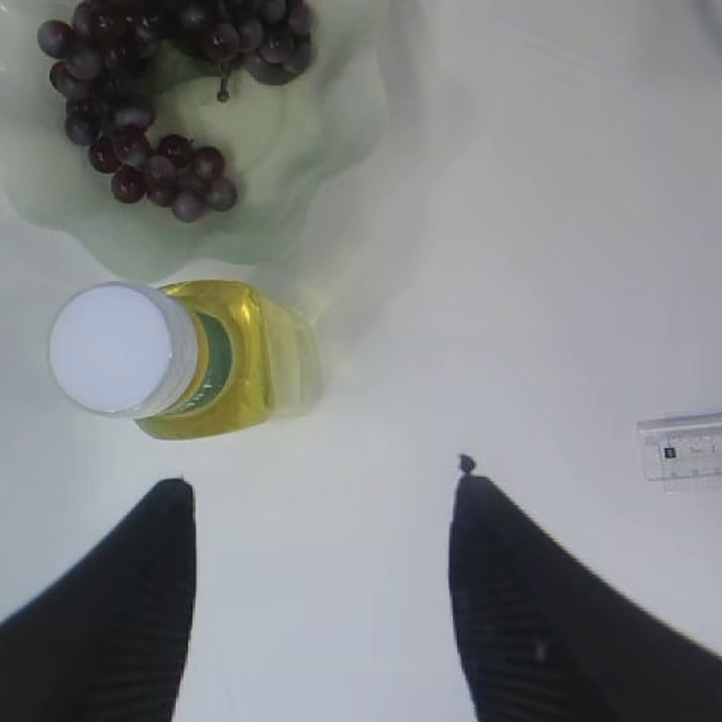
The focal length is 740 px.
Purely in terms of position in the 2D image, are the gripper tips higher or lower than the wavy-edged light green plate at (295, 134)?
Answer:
Lower.
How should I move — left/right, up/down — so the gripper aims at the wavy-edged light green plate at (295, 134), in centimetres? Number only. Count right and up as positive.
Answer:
(-1.2, 2.9)
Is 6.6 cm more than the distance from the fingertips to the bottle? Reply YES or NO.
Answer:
NO.
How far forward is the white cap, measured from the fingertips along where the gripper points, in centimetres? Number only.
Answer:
9.7
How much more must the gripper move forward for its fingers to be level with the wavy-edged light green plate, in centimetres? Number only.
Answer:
33.4
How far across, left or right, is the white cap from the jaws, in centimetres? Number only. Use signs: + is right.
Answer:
-5.6
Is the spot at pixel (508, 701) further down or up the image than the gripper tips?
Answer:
Down.
